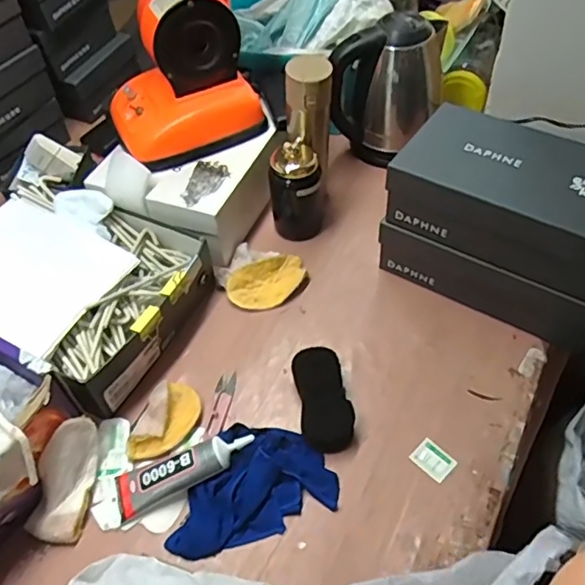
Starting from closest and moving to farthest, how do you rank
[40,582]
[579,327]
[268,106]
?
1. [40,582]
2. [579,327]
3. [268,106]

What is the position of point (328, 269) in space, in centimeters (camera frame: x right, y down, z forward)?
(5.4, -3.4, 84.1)

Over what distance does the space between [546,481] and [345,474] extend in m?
0.35

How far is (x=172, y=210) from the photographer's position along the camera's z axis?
80.4 cm

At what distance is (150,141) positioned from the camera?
84.0 cm

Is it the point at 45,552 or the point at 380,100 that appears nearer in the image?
the point at 45,552

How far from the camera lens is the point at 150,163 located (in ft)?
2.79

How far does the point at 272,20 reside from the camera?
981 millimetres

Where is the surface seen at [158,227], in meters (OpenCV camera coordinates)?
(-0.193, -0.094, 0.820)

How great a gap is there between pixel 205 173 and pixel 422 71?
378mm

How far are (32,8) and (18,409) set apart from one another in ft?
2.25

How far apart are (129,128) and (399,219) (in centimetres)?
41.9

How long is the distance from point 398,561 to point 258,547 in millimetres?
148

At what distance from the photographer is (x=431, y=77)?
2.927 feet

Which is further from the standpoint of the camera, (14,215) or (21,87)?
(21,87)

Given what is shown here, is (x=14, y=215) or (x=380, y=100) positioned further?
(x=380, y=100)

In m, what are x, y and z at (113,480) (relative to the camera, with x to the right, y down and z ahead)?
(-0.210, 0.219, 0.663)

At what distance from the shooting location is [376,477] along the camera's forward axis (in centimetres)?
65.2

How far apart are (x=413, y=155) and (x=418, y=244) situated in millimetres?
124

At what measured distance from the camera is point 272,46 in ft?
3.20

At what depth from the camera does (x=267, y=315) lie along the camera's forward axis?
80.2cm

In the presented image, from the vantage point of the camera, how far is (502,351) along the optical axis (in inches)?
29.42

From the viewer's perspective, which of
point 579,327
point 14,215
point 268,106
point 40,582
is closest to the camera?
point 40,582
